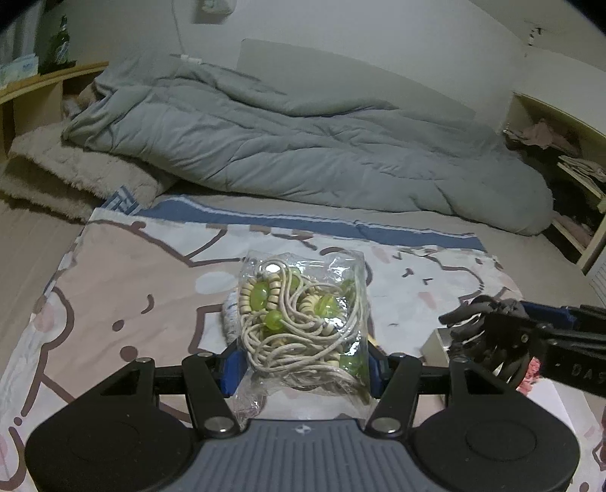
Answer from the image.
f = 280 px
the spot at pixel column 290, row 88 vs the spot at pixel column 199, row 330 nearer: the spot at pixel column 199, row 330
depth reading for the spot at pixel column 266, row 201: 25.8 in
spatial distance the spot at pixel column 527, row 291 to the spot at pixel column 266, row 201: 29.6 in
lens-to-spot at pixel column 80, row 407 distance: 2.1 in
